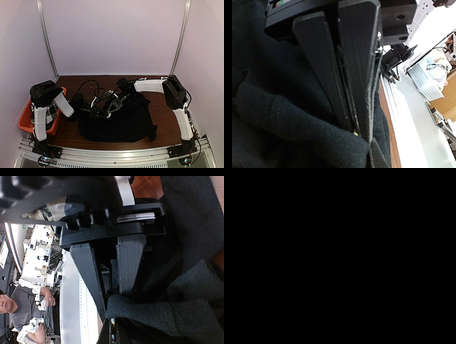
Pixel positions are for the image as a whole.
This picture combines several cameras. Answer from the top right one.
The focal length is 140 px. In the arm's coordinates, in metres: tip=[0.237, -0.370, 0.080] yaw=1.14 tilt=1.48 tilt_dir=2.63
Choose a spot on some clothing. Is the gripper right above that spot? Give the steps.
Clothing: at (267, 125)
Spot straight below the gripper: (309, 166)
Gap right in the picture ≈ -0.060 m
Gap up in the picture ≈ -0.020 m (measured in the arm's xy plane; from this camera angle, the point appears above the landing spot)
Picture right, in the arm's axes = (cos(yaw), sin(yaw)) = (cos(1.14), sin(1.14)) = (0.418, 0.909)
Picture up, in the arm's axes = (-sin(yaw), cos(yaw)) = (-0.909, 0.418)
Move = gap right × picture right + gap up × picture up = -0.060 × (0.418, 0.909) + (-0.020) × (-0.909, 0.418) = (-0.007, -0.063) m
Target = tip + move = (0.237, -0.370) + (-0.007, -0.063) = (0.230, -0.433) m
Length of the move = √((-0.007)² + (-0.063)²) = 0.063 m
Lined up (within 0.02 m)? 0.063 ≥ 0.02, so no
